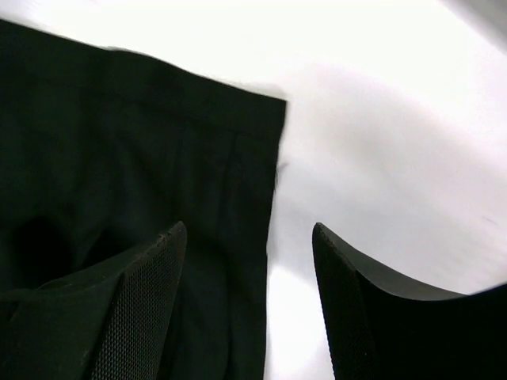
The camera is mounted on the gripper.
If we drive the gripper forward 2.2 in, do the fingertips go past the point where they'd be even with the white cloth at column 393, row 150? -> No
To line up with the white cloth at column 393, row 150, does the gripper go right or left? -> Right
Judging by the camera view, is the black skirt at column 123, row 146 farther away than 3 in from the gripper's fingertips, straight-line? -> Yes
